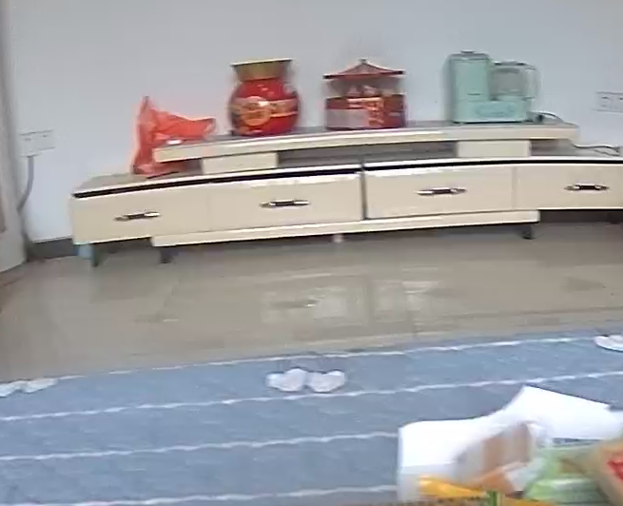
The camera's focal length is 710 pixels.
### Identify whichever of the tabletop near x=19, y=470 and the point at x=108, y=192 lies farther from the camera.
the point at x=108, y=192

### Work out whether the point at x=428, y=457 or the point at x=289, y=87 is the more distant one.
the point at x=289, y=87

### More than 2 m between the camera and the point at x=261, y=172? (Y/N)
Y

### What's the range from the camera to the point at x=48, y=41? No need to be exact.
about 2.6 m

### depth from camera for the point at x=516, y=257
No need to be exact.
about 2.4 m

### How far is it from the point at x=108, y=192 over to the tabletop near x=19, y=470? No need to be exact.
about 2.3 m

